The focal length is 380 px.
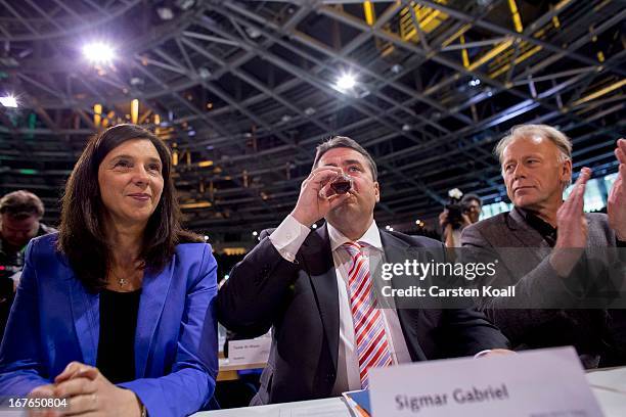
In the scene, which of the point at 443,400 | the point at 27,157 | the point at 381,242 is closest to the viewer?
the point at 443,400

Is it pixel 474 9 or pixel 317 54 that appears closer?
pixel 474 9

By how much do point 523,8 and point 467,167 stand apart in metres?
6.57

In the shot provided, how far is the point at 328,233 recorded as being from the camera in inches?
59.1

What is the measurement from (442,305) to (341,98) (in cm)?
924

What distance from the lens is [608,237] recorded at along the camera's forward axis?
1448 mm

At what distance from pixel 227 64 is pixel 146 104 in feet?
12.0

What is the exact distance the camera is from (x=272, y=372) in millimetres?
1246

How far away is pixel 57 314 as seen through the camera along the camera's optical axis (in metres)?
1.09

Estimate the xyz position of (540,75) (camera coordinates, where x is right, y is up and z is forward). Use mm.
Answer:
(5159, 3026, 8586)

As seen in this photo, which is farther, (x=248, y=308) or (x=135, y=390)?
(x=248, y=308)

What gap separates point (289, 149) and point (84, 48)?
6.77 meters

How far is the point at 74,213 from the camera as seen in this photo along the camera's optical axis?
51.0 inches

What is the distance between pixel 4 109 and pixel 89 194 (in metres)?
0.80

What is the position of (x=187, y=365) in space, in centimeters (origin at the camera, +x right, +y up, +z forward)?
(-36, -45, 108)

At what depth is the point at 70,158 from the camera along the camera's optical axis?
13.9m

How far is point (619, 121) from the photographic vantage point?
9484mm

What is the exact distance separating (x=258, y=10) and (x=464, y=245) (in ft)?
23.7

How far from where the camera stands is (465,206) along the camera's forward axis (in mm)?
3500

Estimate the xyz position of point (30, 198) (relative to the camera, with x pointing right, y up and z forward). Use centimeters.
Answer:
(-206, 7, 275)

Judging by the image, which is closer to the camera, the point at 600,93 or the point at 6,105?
the point at 6,105

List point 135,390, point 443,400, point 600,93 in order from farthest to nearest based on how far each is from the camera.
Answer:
point 600,93 > point 135,390 > point 443,400

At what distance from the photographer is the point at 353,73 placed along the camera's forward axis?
9.00 meters
